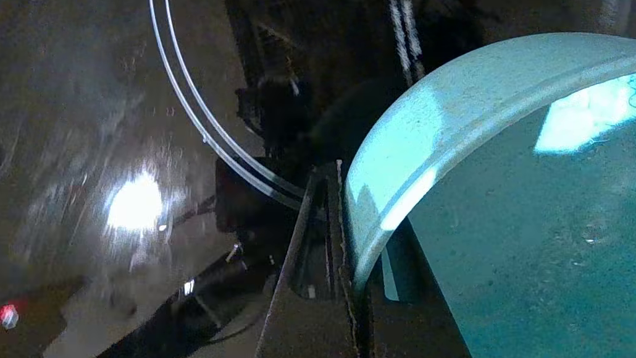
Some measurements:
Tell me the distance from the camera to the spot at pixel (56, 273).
18.8 cm
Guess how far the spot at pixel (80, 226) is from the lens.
18.9 cm
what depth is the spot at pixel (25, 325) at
18.9 cm
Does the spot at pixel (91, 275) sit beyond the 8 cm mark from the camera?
Yes
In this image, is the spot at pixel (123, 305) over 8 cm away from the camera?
Yes
